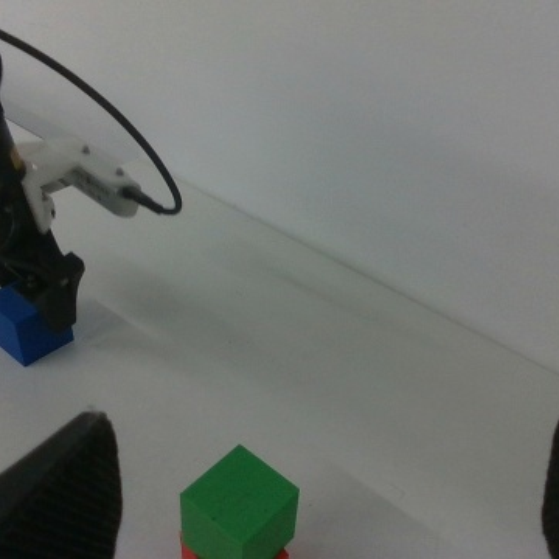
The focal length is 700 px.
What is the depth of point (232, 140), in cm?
78.3
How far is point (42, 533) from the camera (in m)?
0.09
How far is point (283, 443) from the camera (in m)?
0.56
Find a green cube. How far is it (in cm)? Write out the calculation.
Pixel: (239, 500)
Edges: (180, 502), (297, 502)
Size in pixels = 297 - 180 = 117 px
True size ≈ 6.7 cm
Distance = focal length × true size / size in pixels = 700 × 6.7 / 117 = 40.1 cm
